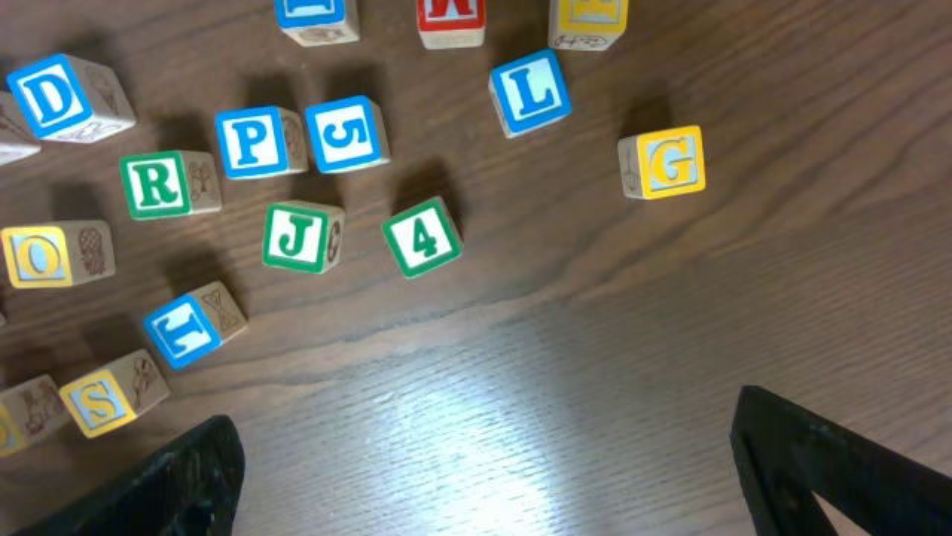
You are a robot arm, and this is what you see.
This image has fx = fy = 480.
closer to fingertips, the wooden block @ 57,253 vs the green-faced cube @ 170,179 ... the green-faced cube
